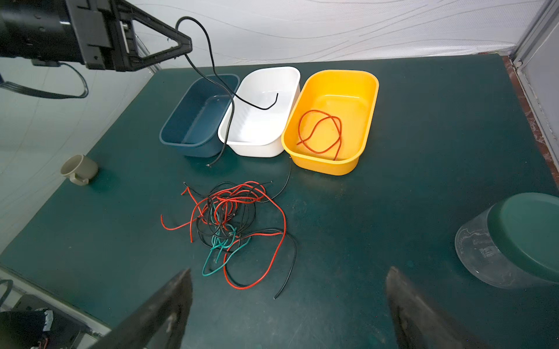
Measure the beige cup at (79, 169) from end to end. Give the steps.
True size ≈ 8.1 cm
Edge pixels: (67, 160), (92, 178)
Size in the image = √((92 - 67)² + (178 - 160)²) = 31 px
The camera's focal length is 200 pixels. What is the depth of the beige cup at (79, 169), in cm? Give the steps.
Depth = focal length × true size / size in the image = 200 × 8.1 / 31 = 52.3 cm
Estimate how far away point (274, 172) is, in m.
0.441
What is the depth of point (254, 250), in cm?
36.2
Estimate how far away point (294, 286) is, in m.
0.319
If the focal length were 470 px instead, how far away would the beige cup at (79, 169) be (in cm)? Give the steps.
Depth = focal length × true size / size in the image = 470 × 8.1 / 31 = 122.8 cm
